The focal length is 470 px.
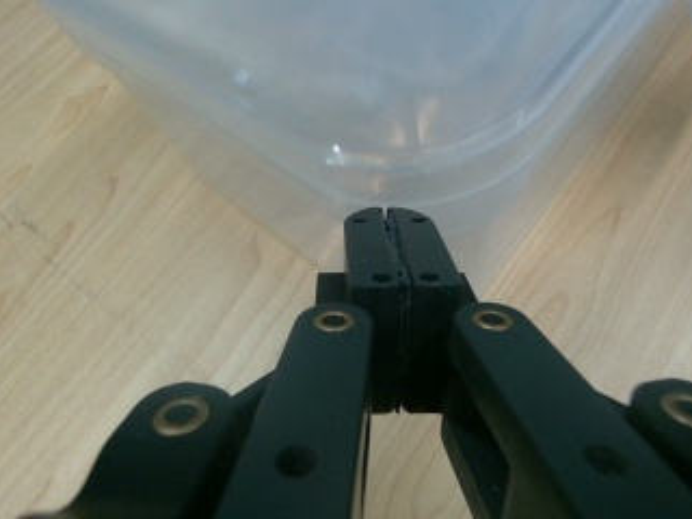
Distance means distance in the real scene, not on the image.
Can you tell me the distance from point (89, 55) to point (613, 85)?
0.316 meters

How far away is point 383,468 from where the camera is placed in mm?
175

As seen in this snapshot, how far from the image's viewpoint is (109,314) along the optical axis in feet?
0.734

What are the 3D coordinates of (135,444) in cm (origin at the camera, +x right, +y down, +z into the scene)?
(-2.5, 2.2, 5.6)

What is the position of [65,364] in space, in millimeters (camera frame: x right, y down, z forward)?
(-129, 48, 217)

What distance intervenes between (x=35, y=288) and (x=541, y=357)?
0.252 metres

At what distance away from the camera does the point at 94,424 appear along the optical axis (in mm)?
202

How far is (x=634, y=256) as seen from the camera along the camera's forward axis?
0.192 meters

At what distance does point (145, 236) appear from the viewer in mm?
240

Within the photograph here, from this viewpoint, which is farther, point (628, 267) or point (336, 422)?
point (628, 267)

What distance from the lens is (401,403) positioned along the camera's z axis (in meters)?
0.093

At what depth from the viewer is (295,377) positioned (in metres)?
0.066

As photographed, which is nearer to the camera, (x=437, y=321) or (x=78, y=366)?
(x=437, y=321)

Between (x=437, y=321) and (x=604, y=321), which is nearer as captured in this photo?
(x=437, y=321)

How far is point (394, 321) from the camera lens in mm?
88

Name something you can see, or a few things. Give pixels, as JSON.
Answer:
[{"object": "box", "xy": [360, 98]}]

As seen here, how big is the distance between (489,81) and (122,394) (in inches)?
9.08

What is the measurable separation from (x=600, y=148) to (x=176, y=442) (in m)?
0.224
